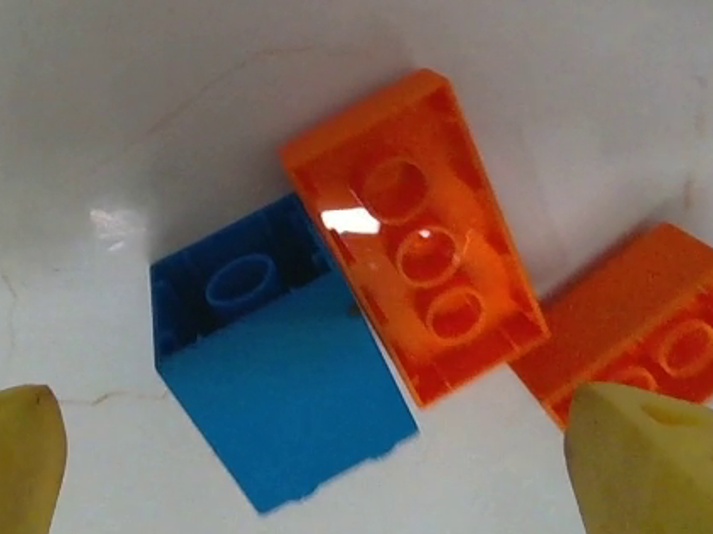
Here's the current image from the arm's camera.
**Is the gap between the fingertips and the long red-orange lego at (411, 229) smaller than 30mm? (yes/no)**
No

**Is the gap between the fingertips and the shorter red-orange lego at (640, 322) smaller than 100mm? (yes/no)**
Yes

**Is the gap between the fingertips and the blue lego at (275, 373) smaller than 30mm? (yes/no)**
Yes

